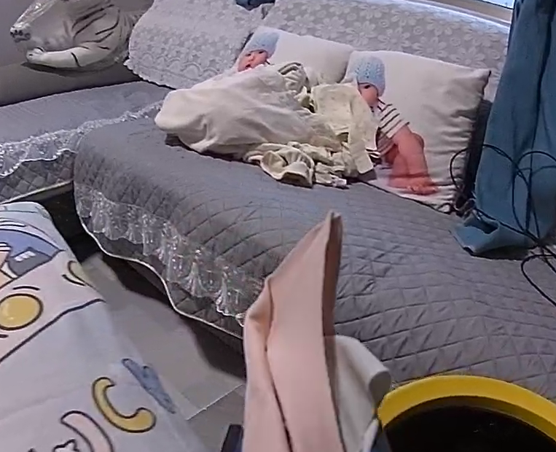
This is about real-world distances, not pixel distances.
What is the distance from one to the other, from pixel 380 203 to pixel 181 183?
421 millimetres

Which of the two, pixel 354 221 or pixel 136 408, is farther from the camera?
pixel 354 221

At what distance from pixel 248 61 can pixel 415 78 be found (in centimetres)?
51.6

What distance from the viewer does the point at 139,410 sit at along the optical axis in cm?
26.4

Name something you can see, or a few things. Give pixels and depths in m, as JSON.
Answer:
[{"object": "cartoon-print cover", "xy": [25, 386], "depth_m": 0.251}, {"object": "bin", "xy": [455, 393], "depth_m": 0.327}]

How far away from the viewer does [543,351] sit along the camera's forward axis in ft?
1.79

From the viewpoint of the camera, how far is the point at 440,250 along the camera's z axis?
79.2 cm

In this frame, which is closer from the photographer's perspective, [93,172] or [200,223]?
[200,223]

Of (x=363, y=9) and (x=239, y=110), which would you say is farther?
(x=363, y=9)

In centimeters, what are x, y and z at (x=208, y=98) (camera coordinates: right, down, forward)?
(-16.4, -31.1, 103.9)

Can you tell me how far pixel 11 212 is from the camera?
47.1 cm

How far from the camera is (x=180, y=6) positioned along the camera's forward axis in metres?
1.85

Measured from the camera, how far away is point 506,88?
0.95 meters

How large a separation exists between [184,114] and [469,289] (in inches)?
29.73

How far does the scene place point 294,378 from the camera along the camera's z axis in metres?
0.10

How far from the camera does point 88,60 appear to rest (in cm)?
181.1

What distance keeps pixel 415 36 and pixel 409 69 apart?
0.778 feet

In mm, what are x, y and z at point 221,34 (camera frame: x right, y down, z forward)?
(-221, -759, 1638)
